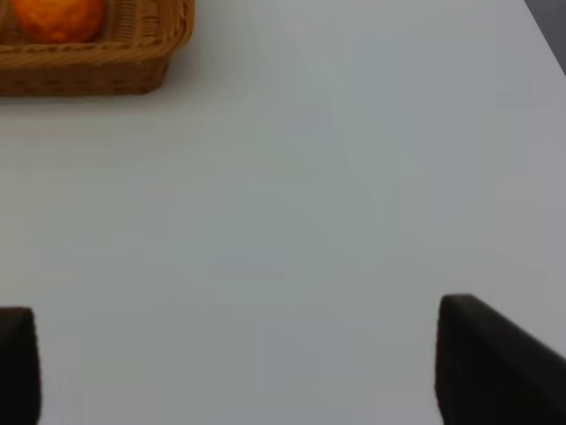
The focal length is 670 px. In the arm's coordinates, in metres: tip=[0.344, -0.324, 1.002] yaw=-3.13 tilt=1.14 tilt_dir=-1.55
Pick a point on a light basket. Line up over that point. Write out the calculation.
Light basket: pixel (29, 69)
Spot straight below the gripper: below the image
Error right in the image ≈ -0.137 m
Error up in the image ≈ 0.338 m
Image right, in the arm's axes = (cos(yaw), sin(yaw)) = (cos(-3.13), sin(-3.13)) = (-1.000, -0.012)
Image up, in the arm's axes = (-sin(yaw), cos(yaw)) = (0.012, -1.000)
Move = error right · image right + error up · image up = -0.137 · (-1.000, -0.012) + 0.338 · (0.012, -1.000) = (0.141, -0.336) m
New position = tip + move = (0.344, -0.324) + (0.141, -0.336) = (0.485, -0.660) m
Distance to move = √(0.141² + (-0.336)²) = 0.364 m
Lined up to begin with (within 0.02 m)? 0.364 ≥ 0.02, so no
